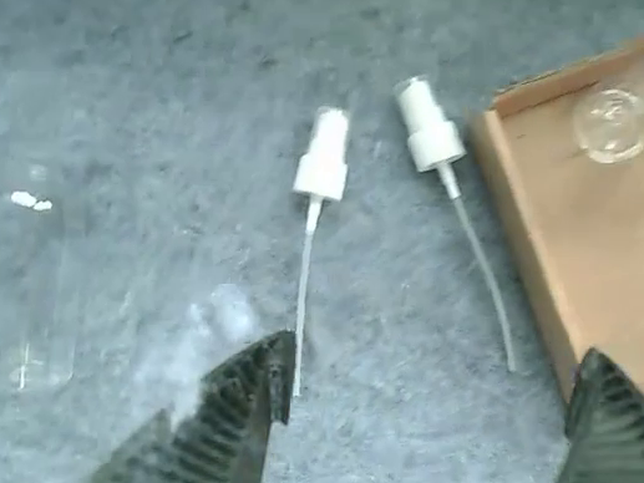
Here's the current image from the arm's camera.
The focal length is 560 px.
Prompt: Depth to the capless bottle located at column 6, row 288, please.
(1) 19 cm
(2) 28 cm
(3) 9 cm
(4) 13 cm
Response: 2

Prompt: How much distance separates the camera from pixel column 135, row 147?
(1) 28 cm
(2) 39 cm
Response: 1

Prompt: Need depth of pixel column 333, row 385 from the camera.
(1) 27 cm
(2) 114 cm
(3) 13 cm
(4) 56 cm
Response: 1

